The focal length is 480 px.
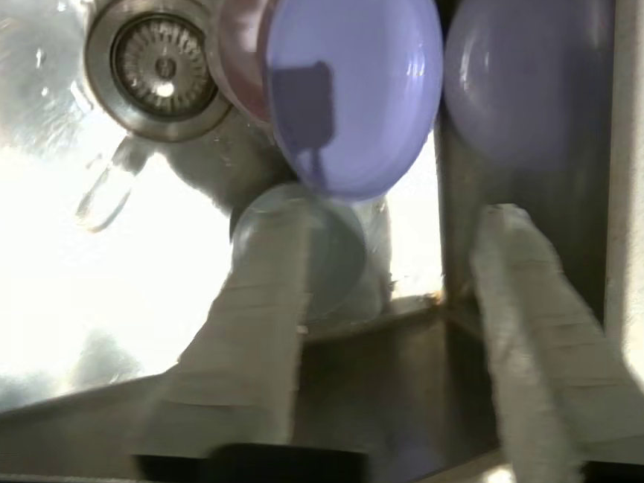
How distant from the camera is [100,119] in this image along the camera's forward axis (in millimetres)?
400

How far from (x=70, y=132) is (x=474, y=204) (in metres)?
0.348

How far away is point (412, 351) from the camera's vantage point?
446mm

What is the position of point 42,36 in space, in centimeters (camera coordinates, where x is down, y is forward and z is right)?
(-15.6, 37.8, -21.3)

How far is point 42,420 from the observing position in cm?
40.7

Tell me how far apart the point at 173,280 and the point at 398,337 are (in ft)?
0.715

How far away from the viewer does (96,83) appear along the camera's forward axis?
39.3cm

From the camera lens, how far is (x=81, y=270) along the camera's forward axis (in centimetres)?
41.5

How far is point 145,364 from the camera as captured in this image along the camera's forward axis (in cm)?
43.4

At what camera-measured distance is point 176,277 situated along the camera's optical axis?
432 millimetres

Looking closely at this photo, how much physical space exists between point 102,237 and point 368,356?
25.7 cm

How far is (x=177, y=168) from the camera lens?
0.422m

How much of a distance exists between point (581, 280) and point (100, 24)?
41.1 cm

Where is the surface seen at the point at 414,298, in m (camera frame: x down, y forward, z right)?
(0.059, 0.488, 0.095)

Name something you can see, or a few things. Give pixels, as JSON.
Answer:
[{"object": "grey bowl", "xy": [322, 257]}, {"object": "plate", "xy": [351, 85]}]
